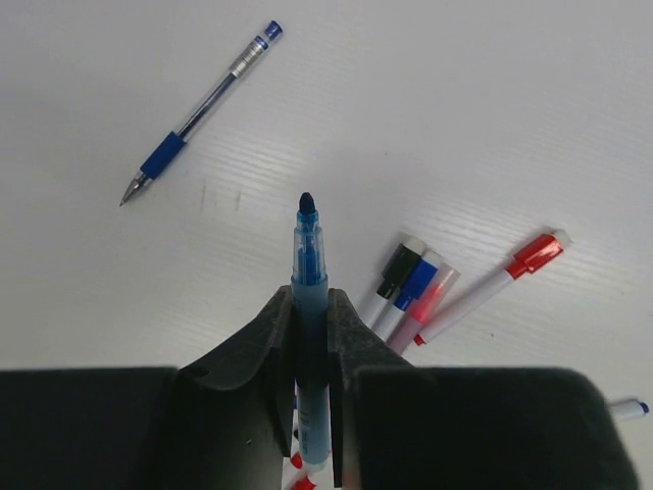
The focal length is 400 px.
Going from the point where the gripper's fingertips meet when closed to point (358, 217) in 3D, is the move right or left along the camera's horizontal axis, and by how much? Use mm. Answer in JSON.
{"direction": "right", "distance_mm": 24}

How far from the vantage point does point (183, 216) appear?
24.1 centimetres

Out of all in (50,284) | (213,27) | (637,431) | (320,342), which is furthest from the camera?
(637,431)

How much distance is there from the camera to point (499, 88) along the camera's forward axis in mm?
232

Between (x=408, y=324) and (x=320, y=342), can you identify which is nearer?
(x=320, y=342)

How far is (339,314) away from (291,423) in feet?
0.114

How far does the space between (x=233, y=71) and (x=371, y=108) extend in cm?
8.2

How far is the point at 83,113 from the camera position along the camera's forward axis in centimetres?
23.0

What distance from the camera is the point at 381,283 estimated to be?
0.812ft

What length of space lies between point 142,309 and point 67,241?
2.39 inches

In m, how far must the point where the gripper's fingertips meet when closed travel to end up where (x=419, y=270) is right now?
0.107

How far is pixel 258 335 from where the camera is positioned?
9.5cm

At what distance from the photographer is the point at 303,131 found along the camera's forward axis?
23.5cm

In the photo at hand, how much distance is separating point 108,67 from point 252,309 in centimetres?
16.4

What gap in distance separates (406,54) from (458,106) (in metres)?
0.043

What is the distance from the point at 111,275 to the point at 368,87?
193 millimetres

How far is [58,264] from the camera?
0.799 ft

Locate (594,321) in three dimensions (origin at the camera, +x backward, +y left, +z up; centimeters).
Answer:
(-25.5, -17.1, -4.5)

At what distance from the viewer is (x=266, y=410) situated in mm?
76

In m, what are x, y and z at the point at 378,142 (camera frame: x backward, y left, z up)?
(-0.236, -0.029, 0.064)

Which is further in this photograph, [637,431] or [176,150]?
[637,431]

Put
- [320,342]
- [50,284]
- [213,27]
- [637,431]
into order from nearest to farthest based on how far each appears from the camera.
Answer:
1. [320,342]
2. [213,27]
3. [50,284]
4. [637,431]

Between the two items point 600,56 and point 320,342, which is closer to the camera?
point 320,342

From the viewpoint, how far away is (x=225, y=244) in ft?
0.799

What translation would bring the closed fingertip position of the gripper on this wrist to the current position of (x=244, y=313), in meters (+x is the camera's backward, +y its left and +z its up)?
(-0.101, 0.047, -0.023)

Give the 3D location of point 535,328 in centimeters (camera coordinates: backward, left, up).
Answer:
(-25.5, -13.2, -5.0)

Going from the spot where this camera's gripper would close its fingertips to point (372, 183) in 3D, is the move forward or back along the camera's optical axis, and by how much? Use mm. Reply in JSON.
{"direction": "forward", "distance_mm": 90}
